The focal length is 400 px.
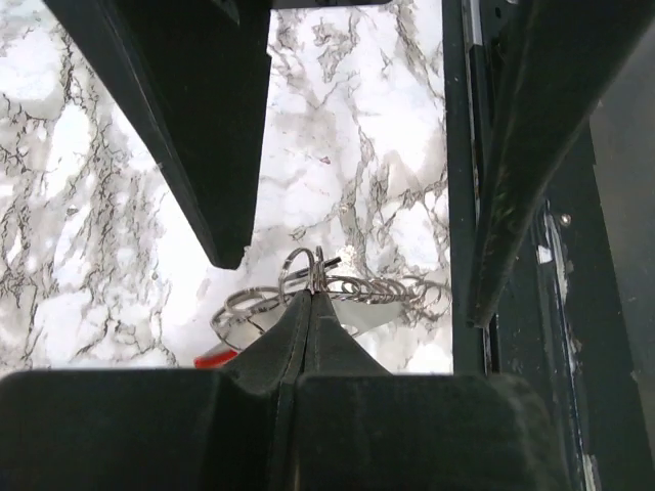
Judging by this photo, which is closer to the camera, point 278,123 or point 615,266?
point 278,123

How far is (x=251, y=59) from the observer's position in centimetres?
11.0

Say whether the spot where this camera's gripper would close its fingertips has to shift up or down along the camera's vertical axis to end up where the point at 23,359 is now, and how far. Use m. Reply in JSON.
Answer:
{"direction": "down", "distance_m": 0.044}

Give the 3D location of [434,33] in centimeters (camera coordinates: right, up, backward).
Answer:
(10.7, 22.3, -40.7)

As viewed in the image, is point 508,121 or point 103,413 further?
point 508,121

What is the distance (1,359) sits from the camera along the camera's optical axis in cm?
22.6

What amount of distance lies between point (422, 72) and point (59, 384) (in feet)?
1.348

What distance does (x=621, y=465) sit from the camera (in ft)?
0.959

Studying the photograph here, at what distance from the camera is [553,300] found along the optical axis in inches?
12.98

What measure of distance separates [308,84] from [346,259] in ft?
0.526

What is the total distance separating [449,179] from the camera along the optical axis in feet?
1.160

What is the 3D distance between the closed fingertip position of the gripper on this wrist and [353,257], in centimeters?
15.4

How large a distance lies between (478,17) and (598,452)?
42.7 cm

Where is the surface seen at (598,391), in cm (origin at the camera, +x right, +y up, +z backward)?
(20.9, -11.0, -30.9)

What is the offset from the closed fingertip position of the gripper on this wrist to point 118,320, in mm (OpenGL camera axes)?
(-125, -25, -98)

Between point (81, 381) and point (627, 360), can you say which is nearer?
point (81, 381)

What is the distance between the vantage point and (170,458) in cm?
2.9

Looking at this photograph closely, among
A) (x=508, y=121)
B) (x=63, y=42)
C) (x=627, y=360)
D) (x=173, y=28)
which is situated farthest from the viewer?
(x=627, y=360)

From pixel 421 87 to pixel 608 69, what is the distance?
35.4cm

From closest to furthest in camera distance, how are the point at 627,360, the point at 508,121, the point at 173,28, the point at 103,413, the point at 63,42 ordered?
1. the point at 103,413
2. the point at 508,121
3. the point at 173,28
4. the point at 63,42
5. the point at 627,360

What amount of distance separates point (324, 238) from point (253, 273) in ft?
0.194

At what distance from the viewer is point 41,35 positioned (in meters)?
0.300

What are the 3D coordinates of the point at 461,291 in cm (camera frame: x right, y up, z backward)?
(10.2, -3.2, -31.4)

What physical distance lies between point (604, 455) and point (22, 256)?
422 mm

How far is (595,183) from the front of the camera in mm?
385

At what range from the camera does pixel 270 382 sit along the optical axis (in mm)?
69

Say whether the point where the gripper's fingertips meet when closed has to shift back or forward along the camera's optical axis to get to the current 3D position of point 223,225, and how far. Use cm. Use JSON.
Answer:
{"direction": "back", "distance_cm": 4.0}
